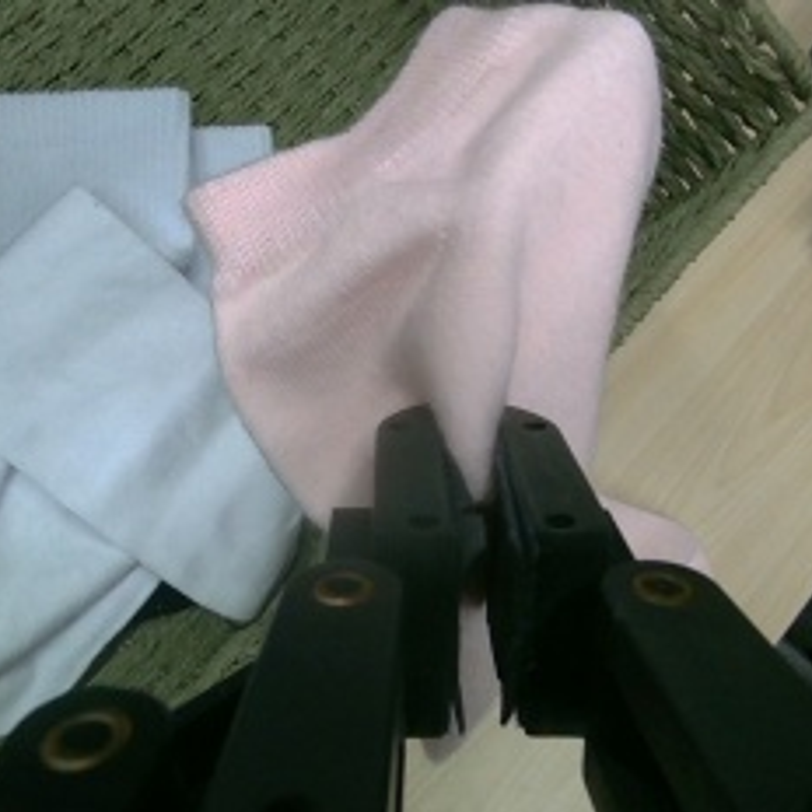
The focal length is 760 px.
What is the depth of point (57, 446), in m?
0.238
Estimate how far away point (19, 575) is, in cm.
23.2
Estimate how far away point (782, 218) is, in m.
0.360
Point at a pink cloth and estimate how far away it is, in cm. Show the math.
Position in the image: (421, 239)
Edges: (216, 302), (635, 218)
Apparent span = √((635 - 216)² + (302 - 218)²) = 427 px
True span ≈ 6.2 cm
Distance = focal length × true span / apparent span = 760 × 6.2 / 427 = 11.0 cm
